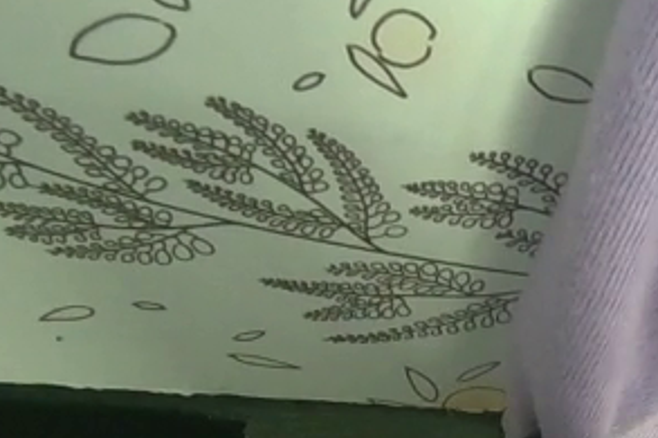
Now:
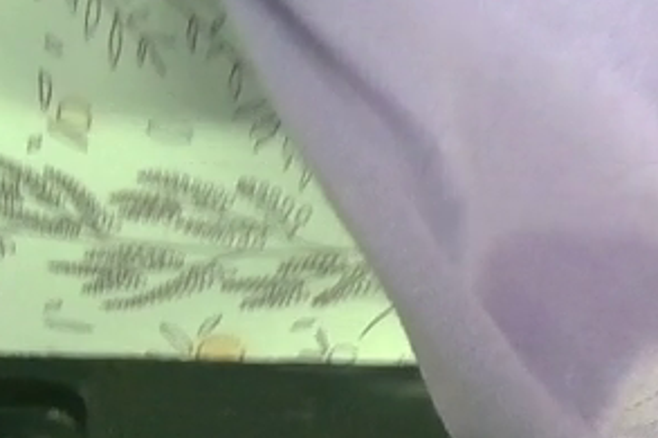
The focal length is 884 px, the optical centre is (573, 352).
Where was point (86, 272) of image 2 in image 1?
[320, 294]
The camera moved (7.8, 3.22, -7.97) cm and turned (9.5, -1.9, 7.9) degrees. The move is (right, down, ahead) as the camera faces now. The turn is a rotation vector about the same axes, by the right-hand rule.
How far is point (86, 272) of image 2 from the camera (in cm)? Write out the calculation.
Same point in image 1: (320, 294)
Lens distortion: small
Corrected for the turn = (320, 294) rotated by (-9.5, 1.9, -7.9) degrees = (355, 474)
Shift in x = 355 - 86 = 269 px
Pixels from centre = 355 - 573 = -218 px
Depth = (focal length · move right - pixels from centre · move ahead) / shift = (884 · 7.8 - (-218) · (-7.97)) / 269 = (6895.2 - 1737.46) / 269 = 5157.74 / 269 = 19.2 cm
